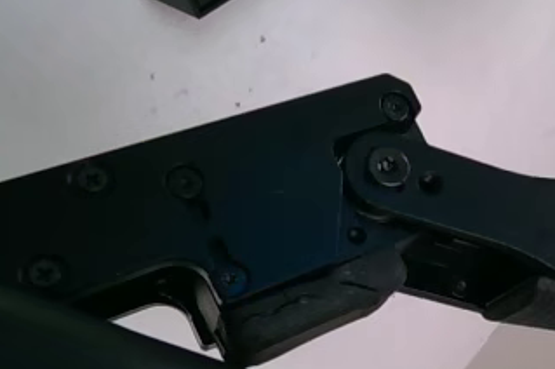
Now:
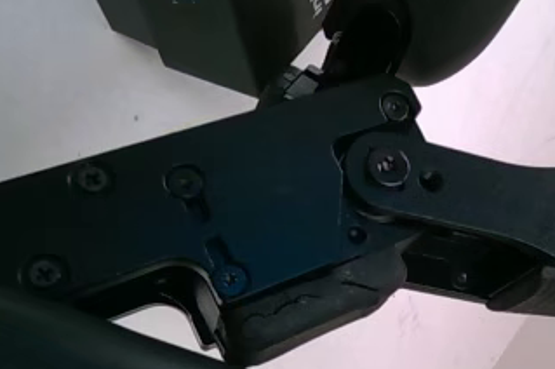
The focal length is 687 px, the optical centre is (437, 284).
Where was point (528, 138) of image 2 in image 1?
[530, 128]
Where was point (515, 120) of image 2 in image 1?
[519, 110]
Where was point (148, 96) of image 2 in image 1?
[166, 56]
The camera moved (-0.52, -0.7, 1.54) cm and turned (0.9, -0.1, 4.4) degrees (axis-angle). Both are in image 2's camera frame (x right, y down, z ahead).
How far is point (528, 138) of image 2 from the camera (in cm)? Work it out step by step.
Same point in image 1: (530, 128)
Lens distortion: small
With the camera's turn undone = (530, 128) rotated by (-0.9, 0.1, -4.4) degrees = (519, 133)
Shift in x = 519 - 528 = -9 px, too small to triangulate
Estimated depth ≈ 55.2 cm
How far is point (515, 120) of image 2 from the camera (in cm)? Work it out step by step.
Same point in image 1: (519, 110)
Lens distortion: small
With the camera's turn undone = (519, 110) rotated by (-0.9, 0.1, -4.4) degrees = (507, 116)
Shift in x = 507 - 515 = -8 px, too small to triangulate
Estimated depth ≈ 52.1 cm
